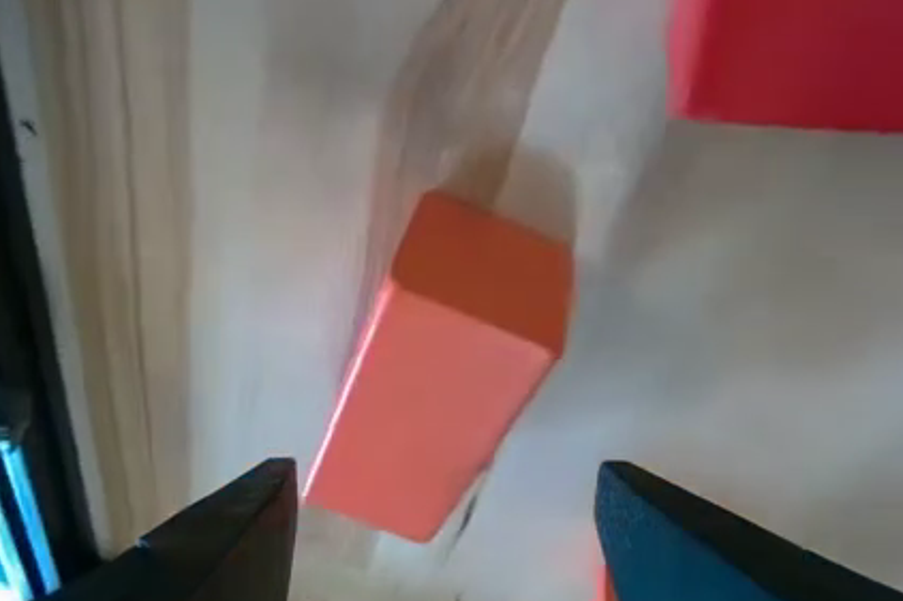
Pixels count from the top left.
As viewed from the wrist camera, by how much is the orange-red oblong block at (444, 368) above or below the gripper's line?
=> Up by 1.9 cm.
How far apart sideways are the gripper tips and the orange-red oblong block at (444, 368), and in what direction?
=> Left by 0.3 cm.
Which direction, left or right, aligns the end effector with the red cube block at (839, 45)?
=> Right.
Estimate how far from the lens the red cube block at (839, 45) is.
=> 6.9 cm.
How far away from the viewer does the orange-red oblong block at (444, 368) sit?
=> 10.7 cm.
